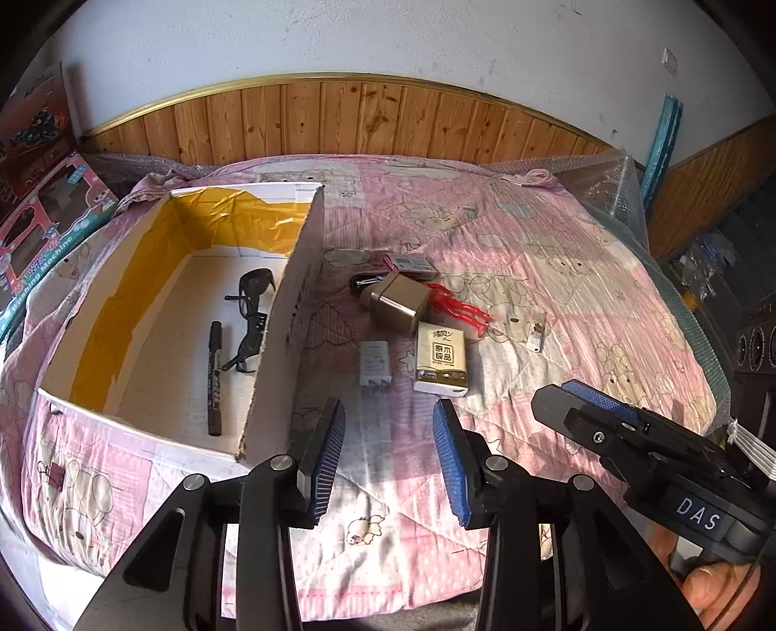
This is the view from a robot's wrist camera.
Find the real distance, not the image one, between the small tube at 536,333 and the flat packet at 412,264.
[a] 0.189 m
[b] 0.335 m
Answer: [a] 0.189 m
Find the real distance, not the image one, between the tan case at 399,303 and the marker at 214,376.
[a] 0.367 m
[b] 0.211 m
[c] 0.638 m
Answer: [b] 0.211 m
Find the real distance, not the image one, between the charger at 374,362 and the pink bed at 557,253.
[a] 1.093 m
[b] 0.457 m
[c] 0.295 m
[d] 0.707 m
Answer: [b] 0.457 m
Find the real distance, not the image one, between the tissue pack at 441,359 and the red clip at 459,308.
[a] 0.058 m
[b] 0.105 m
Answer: [b] 0.105 m
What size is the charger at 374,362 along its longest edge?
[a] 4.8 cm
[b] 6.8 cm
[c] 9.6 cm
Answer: [a] 4.8 cm
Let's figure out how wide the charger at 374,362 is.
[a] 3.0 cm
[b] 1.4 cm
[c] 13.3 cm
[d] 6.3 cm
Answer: [a] 3.0 cm
